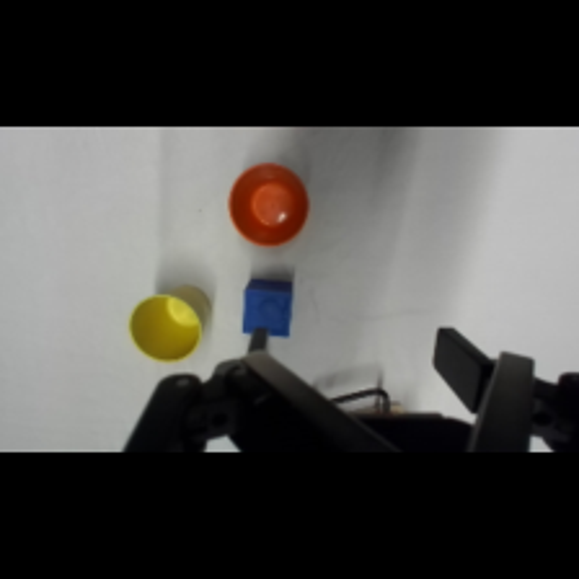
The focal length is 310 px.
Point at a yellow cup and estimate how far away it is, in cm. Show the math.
Position in the image: (169, 326)
Opposite edges: (158, 294), (188, 355)
Size in pixels = √((188 - 158)² + (355 - 294)²) = 68 px
Real size ≈ 8.5 cm
Depth = focal length × real size / size in pixels = 310 × 8.5 / 68 = 38.8 cm
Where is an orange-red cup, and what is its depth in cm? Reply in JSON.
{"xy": [267, 202], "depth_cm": 38.6}
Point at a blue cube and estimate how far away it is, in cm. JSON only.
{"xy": [267, 303], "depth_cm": 37.7}
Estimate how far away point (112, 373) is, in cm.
45.1
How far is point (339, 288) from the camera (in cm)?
42.1
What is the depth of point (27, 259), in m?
0.408
